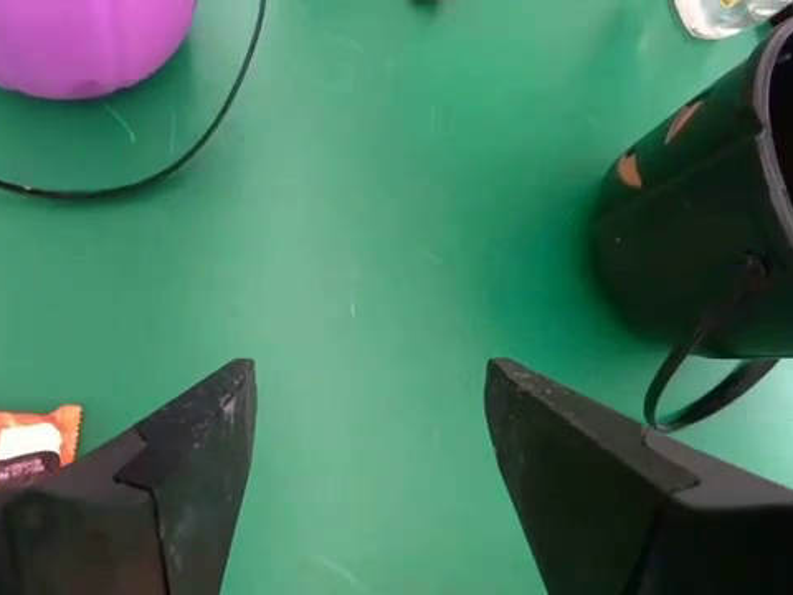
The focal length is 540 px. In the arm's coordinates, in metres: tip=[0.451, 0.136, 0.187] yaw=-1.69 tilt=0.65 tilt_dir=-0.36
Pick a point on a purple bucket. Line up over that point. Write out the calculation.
Purple bucket: pixel (43, 40)
Where the gripper would land: (277, 420)
Gap right in the picture: about -0.113 m
Gap up in the picture: about 0.155 m
Picture right, in the arm's axes = (cos(yaw), sin(yaw)) = (cos(-1.69), sin(-1.69)) = (-0.119, -0.993)
Picture up, in the arm's axes = (-sin(yaw), cos(yaw)) = (0.993, -0.119)
Move = gap right * picture right + gap up * picture up = -0.113 * (-0.119, -0.993) + 0.155 * (0.993, -0.119) = (0.167, 0.094) m
Target = tip + move = (0.451, 0.136) + (0.167, 0.094) = (0.618, 0.230) m
Length of the move = sqrt(0.167^2 + 0.094^2) = 0.192 m
Lined up to begin with (within 0.02 m)? 0.192 >= 0.02, so no
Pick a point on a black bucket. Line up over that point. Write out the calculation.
Black bucket: pixel (737, 215)
Where the gripper would land: (277, 420)
Gap right in the picture: about 0.196 m
Gap up in the picture: about 0.088 m
Picture right, in the arm's axes = (cos(yaw), sin(yaw)) = (cos(-1.69), sin(-1.69)) = (-0.119, -0.993)
Picture up, in the arm's axes = (-sin(yaw), cos(yaw)) = (0.993, -0.119)
Move = gap right * picture right + gap up * picture up = 0.196 * (-0.119, -0.993) + 0.088 * (0.993, -0.119) = (0.064, -0.205) m
Target = tip + move = (0.451, 0.136) + (0.064, -0.205) = (0.515, -0.069) m
Length of the move = sqrt(0.064^2 + (-0.205)^2) = 0.215 m
Lined up to begin with (within 0.02 m)? 0.215 >= 0.02, so no
